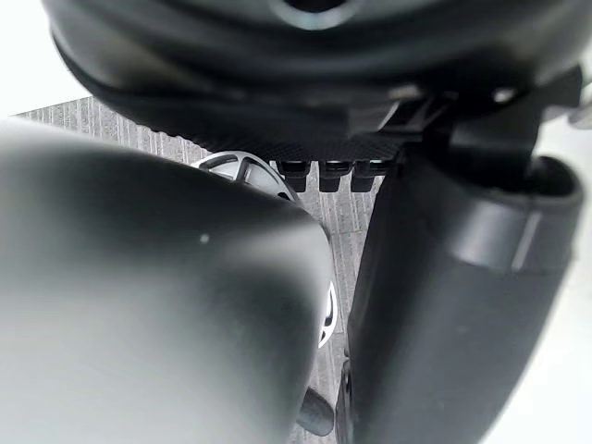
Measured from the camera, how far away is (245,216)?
0.079m

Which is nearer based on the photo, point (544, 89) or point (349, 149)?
point (544, 89)

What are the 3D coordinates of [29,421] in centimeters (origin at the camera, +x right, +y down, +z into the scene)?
(-3.9, 2.6, 3.7)

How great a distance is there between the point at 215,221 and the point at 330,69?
1.91 inches

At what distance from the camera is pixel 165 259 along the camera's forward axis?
0.061 metres

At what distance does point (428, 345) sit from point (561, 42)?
0.160 feet

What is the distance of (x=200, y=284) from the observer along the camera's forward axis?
2.44 inches

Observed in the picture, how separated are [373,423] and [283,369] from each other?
0.026 m

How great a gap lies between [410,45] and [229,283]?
5.9cm

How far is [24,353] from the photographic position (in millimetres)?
39

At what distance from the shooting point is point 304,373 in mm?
83

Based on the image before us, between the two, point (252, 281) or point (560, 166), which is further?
point (252, 281)

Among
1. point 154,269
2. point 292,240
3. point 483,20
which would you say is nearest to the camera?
point 483,20

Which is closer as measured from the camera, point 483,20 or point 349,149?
point 483,20

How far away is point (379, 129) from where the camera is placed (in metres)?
0.055

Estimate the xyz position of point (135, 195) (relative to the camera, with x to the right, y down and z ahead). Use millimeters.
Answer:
(-41, -10, 65)

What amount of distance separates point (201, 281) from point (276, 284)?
20 mm

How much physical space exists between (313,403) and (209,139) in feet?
1.996

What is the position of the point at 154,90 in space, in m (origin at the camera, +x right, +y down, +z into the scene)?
(-0.028, -0.027, 0.051)

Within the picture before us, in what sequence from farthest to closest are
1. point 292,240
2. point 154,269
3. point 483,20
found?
point 292,240, point 154,269, point 483,20

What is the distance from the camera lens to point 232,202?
79mm

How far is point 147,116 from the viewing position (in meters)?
0.061

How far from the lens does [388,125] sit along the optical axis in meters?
0.052
